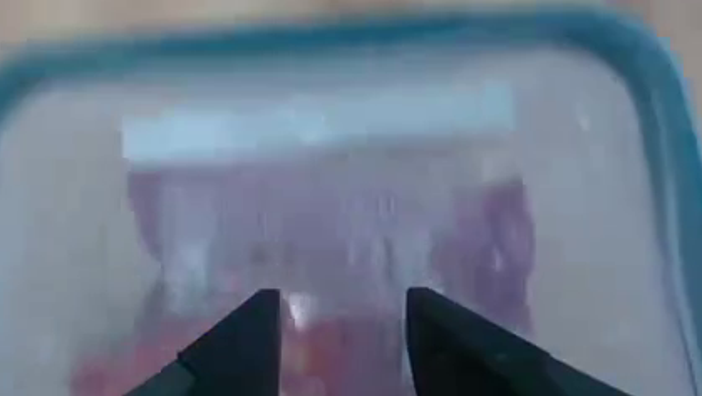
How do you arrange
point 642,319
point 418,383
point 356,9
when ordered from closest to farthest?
point 418,383 < point 642,319 < point 356,9

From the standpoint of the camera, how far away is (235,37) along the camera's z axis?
209 mm

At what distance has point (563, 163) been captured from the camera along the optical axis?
18.9 centimetres

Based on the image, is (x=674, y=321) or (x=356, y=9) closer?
(x=674, y=321)

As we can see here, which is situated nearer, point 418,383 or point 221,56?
point 418,383

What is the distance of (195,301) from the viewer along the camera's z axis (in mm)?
174

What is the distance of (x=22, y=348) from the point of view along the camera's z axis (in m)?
0.17

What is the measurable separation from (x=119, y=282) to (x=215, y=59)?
0.293ft

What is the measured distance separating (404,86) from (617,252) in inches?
3.48

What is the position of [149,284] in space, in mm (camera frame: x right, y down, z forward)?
(-68, 29, 176)

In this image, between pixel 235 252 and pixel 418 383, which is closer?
pixel 418 383

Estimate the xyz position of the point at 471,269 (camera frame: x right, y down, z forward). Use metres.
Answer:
(0.038, 0.023, 0.177)

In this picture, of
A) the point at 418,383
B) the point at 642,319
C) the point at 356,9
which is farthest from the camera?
the point at 356,9

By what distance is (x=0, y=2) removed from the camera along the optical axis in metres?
0.22

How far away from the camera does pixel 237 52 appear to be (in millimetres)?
204

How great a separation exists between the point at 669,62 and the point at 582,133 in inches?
1.81

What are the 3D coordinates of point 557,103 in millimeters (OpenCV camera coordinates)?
(71, -33, 196)

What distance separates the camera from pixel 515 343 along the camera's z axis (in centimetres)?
8.2

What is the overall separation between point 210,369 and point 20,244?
0.15m

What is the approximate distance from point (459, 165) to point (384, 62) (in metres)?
0.05

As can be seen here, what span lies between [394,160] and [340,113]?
2.6 cm

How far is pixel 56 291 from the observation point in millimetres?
177

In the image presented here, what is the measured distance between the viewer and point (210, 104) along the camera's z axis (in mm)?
197
